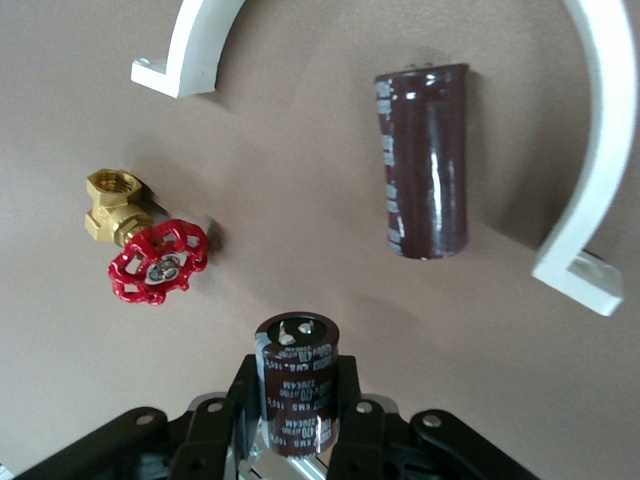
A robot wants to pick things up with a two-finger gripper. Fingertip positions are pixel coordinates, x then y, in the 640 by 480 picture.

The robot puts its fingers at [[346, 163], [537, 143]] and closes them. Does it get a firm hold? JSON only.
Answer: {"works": true}

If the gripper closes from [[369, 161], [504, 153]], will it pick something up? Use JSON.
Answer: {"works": true}

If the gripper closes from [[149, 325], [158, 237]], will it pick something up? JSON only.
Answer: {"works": false, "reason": "finger_hits_object"}

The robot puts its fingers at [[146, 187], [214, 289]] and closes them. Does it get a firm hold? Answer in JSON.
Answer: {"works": true}

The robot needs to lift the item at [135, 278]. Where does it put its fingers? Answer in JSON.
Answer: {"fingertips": [[168, 304], [177, 201]]}

